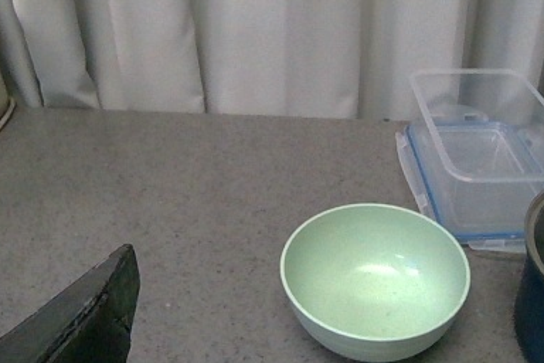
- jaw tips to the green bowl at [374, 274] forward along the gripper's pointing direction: 26.3 cm
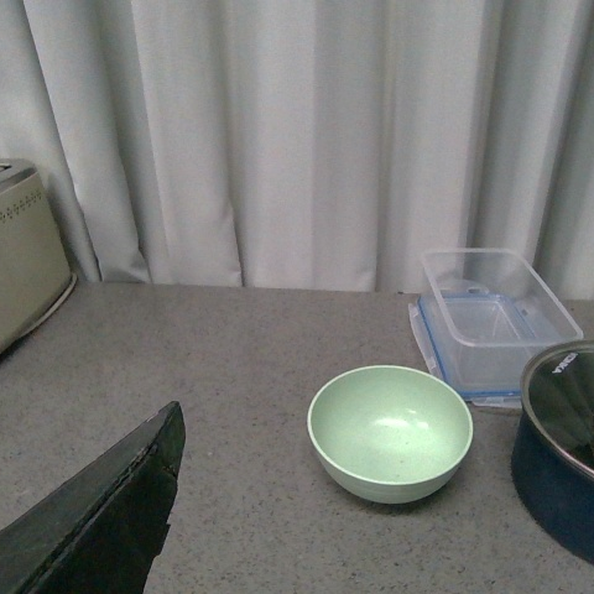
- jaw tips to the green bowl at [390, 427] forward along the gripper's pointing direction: 26.4 cm
